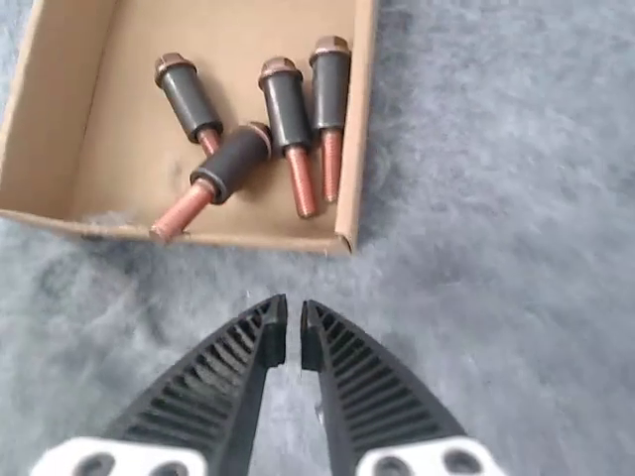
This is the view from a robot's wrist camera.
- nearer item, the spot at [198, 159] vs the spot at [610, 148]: spot at [610, 148]
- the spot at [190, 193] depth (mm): 184
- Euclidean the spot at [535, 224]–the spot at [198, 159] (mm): 160
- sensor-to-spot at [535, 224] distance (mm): 186
